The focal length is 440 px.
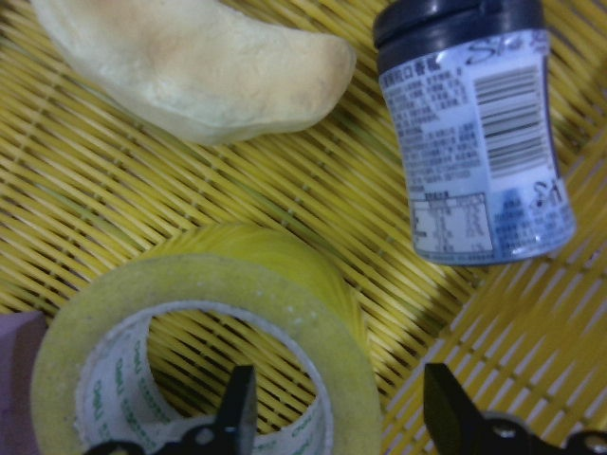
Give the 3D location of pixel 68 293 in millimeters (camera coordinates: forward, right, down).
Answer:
(184, -99, 27)

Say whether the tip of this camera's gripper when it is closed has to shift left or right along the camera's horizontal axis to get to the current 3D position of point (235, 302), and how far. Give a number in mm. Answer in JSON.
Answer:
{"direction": "left", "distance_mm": 32}

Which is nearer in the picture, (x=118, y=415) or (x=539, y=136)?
(x=539, y=136)

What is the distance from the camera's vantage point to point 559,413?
13.0 cm

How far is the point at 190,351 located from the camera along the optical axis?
0.612 feet

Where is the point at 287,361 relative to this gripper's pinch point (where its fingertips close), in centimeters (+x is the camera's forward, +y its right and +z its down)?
(2.6, -1.9, -0.2)

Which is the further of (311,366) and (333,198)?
(333,198)

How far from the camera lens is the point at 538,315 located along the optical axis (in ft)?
0.487

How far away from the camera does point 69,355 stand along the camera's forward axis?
0.136 m

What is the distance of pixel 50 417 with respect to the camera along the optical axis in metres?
0.141

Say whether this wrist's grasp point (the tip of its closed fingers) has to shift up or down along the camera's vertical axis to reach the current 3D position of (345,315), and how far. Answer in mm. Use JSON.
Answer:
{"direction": "up", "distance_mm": 31}

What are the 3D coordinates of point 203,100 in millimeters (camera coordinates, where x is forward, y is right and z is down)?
(130, -30, -38)

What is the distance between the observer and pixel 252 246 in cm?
14.5

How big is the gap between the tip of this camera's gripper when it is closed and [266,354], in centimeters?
3.8

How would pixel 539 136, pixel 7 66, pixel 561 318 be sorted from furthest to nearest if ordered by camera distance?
pixel 7 66
pixel 561 318
pixel 539 136

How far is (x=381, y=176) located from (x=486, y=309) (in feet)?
0.211

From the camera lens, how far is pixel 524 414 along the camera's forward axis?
13.9 cm

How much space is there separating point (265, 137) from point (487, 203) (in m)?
0.085

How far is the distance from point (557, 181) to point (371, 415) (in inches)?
3.42

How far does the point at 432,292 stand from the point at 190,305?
0.317 ft

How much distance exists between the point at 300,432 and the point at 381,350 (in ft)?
0.152

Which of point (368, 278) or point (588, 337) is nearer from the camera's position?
point (588, 337)

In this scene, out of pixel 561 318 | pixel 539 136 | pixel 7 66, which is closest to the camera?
pixel 539 136

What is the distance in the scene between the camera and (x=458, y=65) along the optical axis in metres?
0.115

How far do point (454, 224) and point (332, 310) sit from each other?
0.043m

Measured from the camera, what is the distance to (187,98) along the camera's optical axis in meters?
0.129

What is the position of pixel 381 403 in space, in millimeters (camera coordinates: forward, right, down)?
(186, 33, 74)
